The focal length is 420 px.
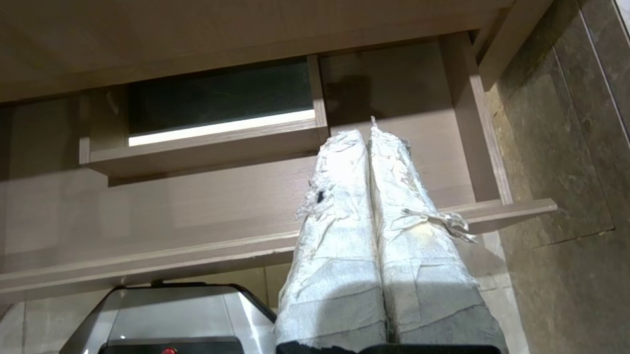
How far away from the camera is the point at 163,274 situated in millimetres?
664

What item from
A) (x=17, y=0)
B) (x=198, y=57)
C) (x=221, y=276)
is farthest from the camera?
(x=221, y=276)

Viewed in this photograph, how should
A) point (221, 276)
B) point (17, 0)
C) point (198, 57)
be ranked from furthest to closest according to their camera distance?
point (221, 276) → point (198, 57) → point (17, 0)

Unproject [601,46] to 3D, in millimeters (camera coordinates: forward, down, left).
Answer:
(536, -174, -382)

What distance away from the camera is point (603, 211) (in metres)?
0.597

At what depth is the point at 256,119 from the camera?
877mm

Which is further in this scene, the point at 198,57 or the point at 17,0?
the point at 198,57

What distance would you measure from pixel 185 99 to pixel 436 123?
1.727 ft

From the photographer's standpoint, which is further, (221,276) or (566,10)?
(221,276)

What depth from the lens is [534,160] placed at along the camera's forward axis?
30.30 inches

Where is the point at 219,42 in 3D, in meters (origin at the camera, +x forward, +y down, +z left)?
(0.589, -0.191, 0.135)

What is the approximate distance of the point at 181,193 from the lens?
81.8cm

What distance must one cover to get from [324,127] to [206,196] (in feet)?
0.907

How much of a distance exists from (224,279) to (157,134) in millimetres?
332

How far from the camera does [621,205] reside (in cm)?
55.6

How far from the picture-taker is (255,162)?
81.6 centimetres

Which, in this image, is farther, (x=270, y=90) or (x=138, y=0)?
(x=270, y=90)

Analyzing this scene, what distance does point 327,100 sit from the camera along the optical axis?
842mm

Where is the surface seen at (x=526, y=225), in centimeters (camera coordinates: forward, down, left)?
(84.5, 9.9, -43.5)

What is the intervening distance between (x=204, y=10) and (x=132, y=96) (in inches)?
18.32

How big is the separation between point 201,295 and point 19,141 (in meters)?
0.503

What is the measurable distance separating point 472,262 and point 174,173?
0.703 m

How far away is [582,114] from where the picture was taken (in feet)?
1.972
